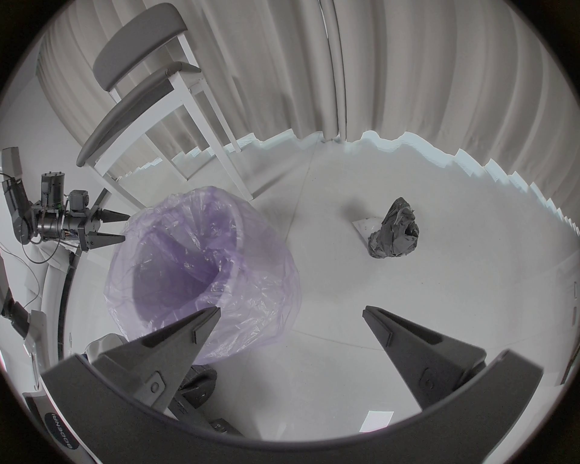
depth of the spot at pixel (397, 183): 42.5 cm
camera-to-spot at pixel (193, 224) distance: 24.5 cm
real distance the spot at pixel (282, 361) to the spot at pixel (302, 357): 4.7 cm
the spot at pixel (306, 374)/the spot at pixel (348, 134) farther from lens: the spot at pixel (348, 134)
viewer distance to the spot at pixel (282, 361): 28.3 cm
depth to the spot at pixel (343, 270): 35.0 cm
